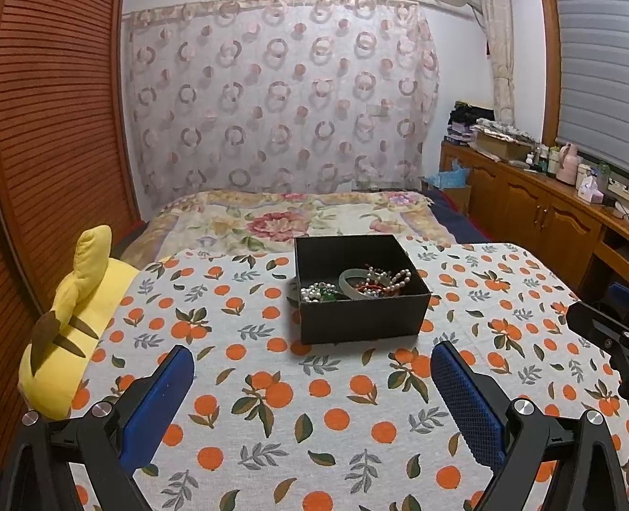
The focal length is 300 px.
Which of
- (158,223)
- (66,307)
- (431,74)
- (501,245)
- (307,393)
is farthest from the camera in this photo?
(431,74)

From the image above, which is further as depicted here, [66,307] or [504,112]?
[504,112]

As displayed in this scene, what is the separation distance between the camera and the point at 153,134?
71.19 inches

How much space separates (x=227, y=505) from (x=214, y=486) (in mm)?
19

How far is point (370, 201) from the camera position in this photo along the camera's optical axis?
1.444m

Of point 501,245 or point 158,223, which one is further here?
point 158,223

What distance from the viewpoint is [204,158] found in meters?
1.973

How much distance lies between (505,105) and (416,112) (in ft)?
2.334

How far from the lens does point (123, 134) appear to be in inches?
38.74

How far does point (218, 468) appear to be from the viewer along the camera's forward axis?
6.76 inches

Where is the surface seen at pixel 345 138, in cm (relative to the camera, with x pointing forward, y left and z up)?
(205.5, -22.7, 86.5)

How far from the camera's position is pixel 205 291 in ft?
1.187

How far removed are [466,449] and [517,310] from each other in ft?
0.741

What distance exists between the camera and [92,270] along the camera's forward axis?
1.445 ft

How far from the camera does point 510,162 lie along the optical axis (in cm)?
145.9

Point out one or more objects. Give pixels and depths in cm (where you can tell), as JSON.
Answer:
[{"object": "orange-print tablecloth", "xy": [314, 421], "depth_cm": 21.4}, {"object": "black open-topped cardboard box", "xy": [361, 292]}, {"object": "yellow plush toy", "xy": [69, 330], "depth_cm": 37.8}]

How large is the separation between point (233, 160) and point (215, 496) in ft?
6.968

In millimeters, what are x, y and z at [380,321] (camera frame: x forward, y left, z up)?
(280, -65, -64)
